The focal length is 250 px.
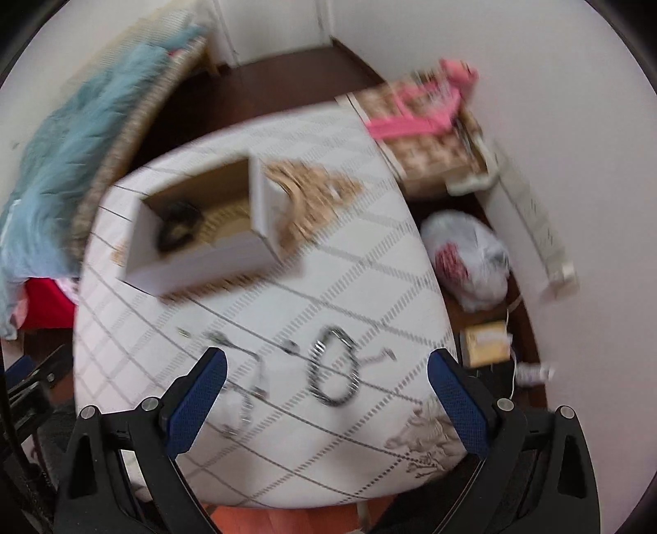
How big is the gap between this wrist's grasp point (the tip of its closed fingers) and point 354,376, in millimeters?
115

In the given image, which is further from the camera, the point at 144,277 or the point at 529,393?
the point at 529,393

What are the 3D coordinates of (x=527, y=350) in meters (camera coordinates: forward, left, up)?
(0.540, -0.581, -0.205)

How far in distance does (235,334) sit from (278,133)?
12.72 inches

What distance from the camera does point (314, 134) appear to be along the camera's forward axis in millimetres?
356

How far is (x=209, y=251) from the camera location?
0.215 metres

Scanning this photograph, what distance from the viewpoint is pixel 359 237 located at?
28.0 centimetres

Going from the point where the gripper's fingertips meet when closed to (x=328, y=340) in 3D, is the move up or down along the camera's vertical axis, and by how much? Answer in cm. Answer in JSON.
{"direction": "down", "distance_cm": 2.3}

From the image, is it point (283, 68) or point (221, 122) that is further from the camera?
point (283, 68)

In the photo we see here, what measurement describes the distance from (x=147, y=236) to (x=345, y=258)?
259mm

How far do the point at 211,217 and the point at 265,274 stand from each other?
0.122 meters

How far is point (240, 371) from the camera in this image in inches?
9.37

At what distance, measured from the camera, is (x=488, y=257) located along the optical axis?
0.533 m

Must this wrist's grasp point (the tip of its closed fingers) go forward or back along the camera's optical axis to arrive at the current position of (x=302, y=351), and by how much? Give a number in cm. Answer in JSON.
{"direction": "forward", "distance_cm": 11.2}

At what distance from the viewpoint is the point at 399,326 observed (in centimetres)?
24.0

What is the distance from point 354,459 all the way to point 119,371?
0.321 m

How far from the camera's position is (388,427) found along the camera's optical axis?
0.205 meters

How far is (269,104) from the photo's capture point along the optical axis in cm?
116.4

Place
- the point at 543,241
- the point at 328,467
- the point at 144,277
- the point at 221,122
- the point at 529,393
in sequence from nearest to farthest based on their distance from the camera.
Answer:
the point at 328,467 < the point at 144,277 < the point at 543,241 < the point at 529,393 < the point at 221,122

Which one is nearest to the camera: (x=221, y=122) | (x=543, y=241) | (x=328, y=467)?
(x=328, y=467)

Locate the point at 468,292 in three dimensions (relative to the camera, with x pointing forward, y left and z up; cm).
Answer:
(57.0, -36.0, -3.4)

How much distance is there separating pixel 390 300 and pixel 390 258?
0.046 meters

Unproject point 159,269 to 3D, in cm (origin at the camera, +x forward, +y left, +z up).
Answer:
(21.7, 17.0, 1.0)

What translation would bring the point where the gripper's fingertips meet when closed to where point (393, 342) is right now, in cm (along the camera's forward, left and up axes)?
(10.5, -6.4, -2.4)

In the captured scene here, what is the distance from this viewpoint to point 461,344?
587 mm

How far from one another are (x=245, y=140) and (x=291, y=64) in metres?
1.750

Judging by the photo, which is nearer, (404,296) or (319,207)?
(404,296)
